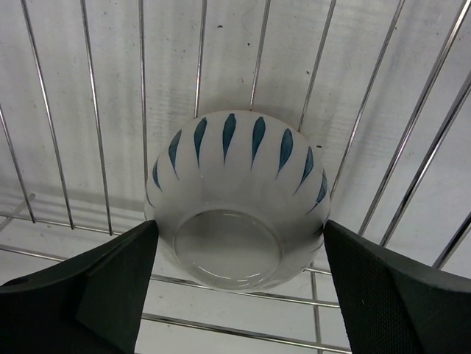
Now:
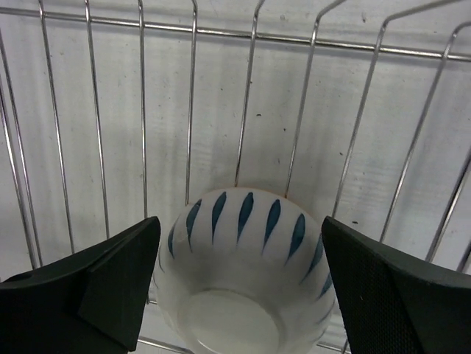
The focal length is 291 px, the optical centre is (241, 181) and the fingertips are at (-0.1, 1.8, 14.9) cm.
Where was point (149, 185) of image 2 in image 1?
[102, 111]
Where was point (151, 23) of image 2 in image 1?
out of view
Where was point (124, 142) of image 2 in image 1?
[66, 59]
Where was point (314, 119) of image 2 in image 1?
[280, 33]
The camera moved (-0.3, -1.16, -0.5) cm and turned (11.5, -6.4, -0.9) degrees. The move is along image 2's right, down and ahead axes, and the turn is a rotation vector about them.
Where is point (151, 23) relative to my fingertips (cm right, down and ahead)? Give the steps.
Match in image 1: out of view, so can't triangulate
Estimated depth ≈ 17.8 cm
Right of the camera ≈ -5.6 cm
Down from the camera ≈ -9.8 cm
From the fingertips = (right, down, depth) − fingertips = (-5.6, -9.8, 17.8) − (-0.1, 1.8, 14.9) = (-5.5, -11.6, 2.9) cm
Would the fingertips close on that exact spot? no
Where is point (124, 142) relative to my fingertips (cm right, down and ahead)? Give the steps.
Match in image 1: (66, 59)
Lens distortion: small, but the parallax is too slight for a reliable depth
Estimated depth ≈ 20.9 cm
Right of the camera = (x − centre x) × depth / focal length = (124 − 241) × 20.9 / 291 = -8.4 cm
Down from the camera = (y − centre y) × depth / focal length = (142 − 181) × 20.9 / 291 = -2.8 cm
From the fingertips = (right, down, depth) − fingertips = (-8.4, -2.8, 20.9) − (-0.1, 1.8, 14.9) = (-8.3, -4.6, 6.0) cm
Would the fingertips close on that exact spot? no
